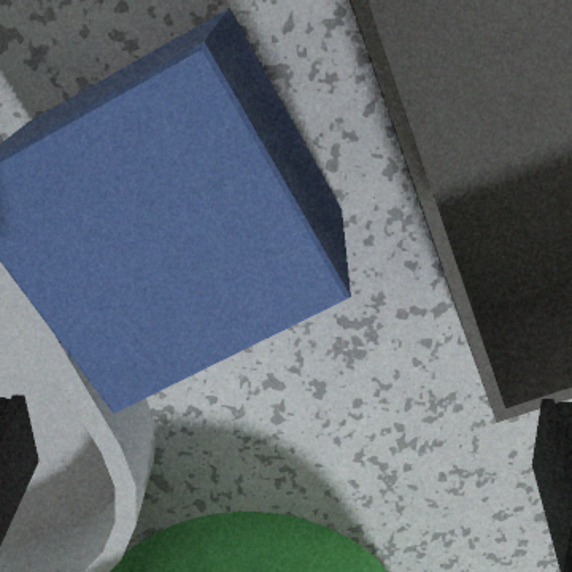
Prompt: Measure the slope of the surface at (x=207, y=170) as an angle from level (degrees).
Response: 0°

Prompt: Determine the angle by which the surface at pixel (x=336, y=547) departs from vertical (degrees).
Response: 0°

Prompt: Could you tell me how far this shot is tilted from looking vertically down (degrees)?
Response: 24°

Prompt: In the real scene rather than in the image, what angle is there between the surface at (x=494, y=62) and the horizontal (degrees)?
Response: 0°

